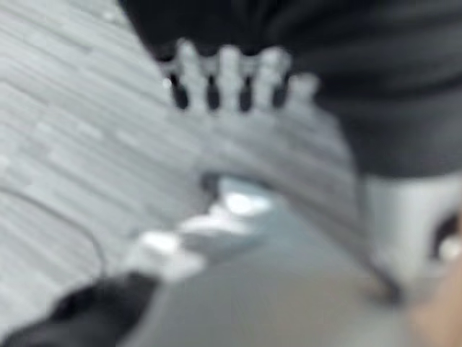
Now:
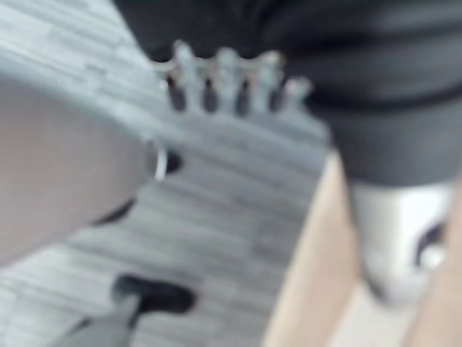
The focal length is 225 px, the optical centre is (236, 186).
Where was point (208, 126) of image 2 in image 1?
[296, 167]
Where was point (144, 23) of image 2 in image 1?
on the gripper
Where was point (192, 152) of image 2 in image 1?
[279, 187]
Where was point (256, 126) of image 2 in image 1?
[339, 170]
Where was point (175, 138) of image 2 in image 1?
[266, 174]
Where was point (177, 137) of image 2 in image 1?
[268, 173]
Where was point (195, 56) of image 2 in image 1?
on the gripper
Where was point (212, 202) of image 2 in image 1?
hidden
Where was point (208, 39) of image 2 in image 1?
on the gripper
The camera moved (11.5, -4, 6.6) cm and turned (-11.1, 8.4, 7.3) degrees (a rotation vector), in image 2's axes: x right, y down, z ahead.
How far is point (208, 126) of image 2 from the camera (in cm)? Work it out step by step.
Match in image 1: (296, 167)
Lens distortion: small
With the camera's turn undone = (296, 167) rotated by (11.1, -8.4, -7.3) degrees = (258, 117)
Parallax in x = 258 - 208 = 50 px
Pixels from centre = 258 - 236 = 22 px
Depth = (focal length * move right - pixels from centre * move ahead) / parallax = (225 * 11.5 - 22 * 6.6) / 50 = (2587.5 - 145.2) / 50 = 2442.3 / 50 = 48.8 cm
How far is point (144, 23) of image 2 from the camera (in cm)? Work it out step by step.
Match in image 1: it moves with the camera, so can't triangulate
Estimated depth ≈ 8.1 cm
